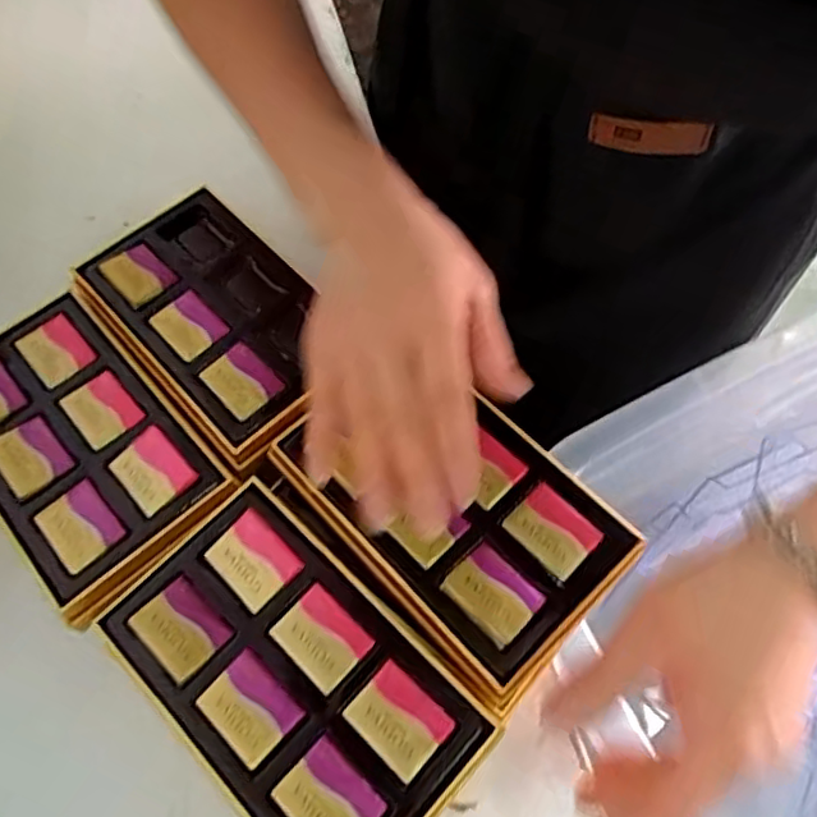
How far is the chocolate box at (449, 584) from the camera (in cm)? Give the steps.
Edges: (291, 428), (538, 674)
Physical span ≈ 17.7 cm
Span in pixels = √((538 − 291)² + (674 − 428)²) = 349 px
Focal length ≈ 730 px
Distance from the camera = focal length × physical span ÷ span in pixels = 730 × 17.7 ÷ 349 = 37.0 cm
